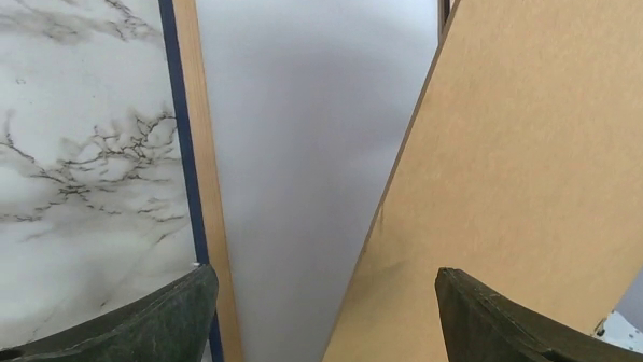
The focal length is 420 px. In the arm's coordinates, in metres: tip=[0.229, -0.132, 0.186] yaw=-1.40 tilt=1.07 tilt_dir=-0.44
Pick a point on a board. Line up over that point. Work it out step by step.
Board: at (546, 140)
Where the gripper would land: (142, 242)
Gap right in the picture ≈ 0.091 m
Gap up in the picture ≈ 0.052 m
Picture right, in the arm's axes = (cos(yaw), sin(yaw)) = (cos(-1.40), sin(-1.40)) = (0.170, -0.985)
Picture up, in the arm's axes = (-sin(yaw), cos(yaw)) = (0.985, 0.170)
Move = gap right * picture right + gap up * picture up = 0.091 * (0.170, -0.985) + 0.052 * (0.985, 0.170) = (0.067, -0.081) m
Goal = tip + move = (0.229, -0.132) + (0.067, -0.081) = (0.296, -0.213) m
Distance to move = sqrt(0.067^2 + (-0.081)^2) = 0.105 m
Lined up already (within 0.02 m)? 0.105 >= 0.02, so no
